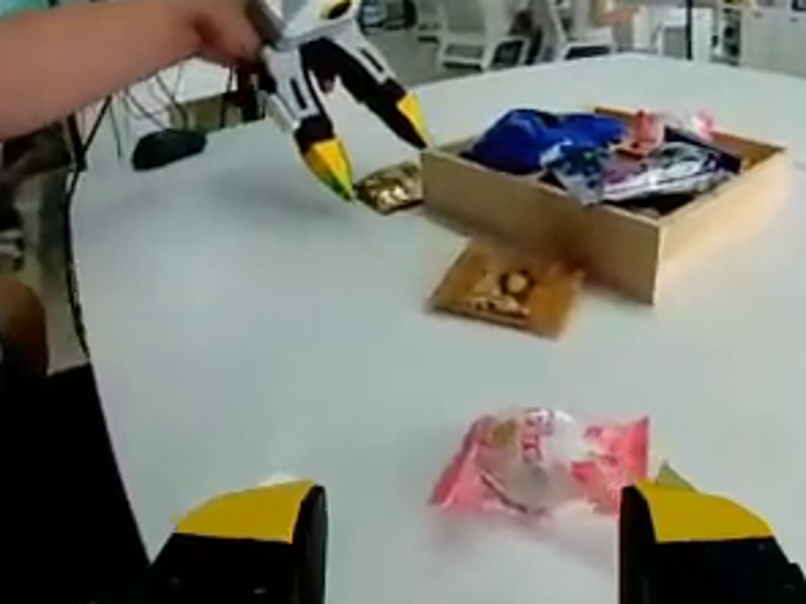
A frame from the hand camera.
With y growing downward, would a filter keeping objects whose y is smaller than the y of the brown packet at 498,285 keep the pink candy packet at 528,460?
[1] yes
[2] no
Answer: [2] no
If a torch held at the camera lights two identical objects, which ends up lit more strongly, the brown packet at 498,285 or the pink candy packet at 528,460?
[1] the brown packet
[2] the pink candy packet
Answer: [2] the pink candy packet
Assuming the brown packet at 498,285 and the pink candy packet at 528,460 were identical in real size, which would cover more pixels, the pink candy packet at 528,460 or the brown packet at 498,285?
[1] the pink candy packet
[2] the brown packet
Answer: [1] the pink candy packet
